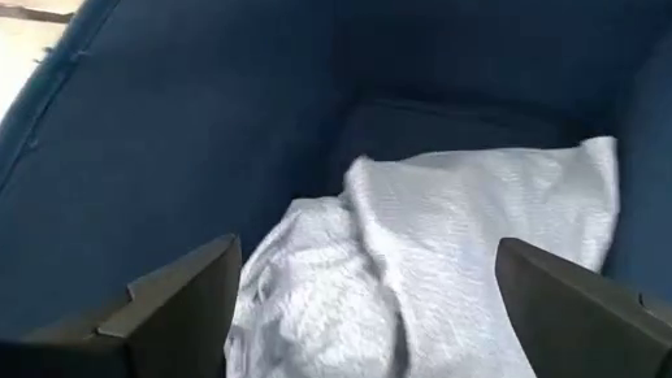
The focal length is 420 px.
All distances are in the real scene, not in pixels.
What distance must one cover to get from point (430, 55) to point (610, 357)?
0.942 ft

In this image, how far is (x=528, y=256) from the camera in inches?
3.62

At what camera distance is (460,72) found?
32.8 cm

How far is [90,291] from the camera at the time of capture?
0.180 metres

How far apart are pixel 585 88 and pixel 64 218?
33.5cm

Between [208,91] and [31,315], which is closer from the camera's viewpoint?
[31,315]

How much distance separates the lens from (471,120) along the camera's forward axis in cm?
35.8

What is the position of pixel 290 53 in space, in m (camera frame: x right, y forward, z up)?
(-0.031, 0.291, 0.093)

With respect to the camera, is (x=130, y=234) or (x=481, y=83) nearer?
(x=130, y=234)

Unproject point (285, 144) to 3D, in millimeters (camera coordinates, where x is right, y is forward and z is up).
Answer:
(-37, 310, 32)

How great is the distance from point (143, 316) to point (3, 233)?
122mm

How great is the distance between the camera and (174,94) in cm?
20.9

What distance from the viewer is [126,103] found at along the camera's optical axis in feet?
0.611

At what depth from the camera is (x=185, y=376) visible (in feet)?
0.243

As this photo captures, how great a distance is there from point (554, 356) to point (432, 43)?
27.3cm

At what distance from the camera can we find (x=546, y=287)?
0.085 m

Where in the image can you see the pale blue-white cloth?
(438, 265)

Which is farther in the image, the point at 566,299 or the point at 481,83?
the point at 481,83
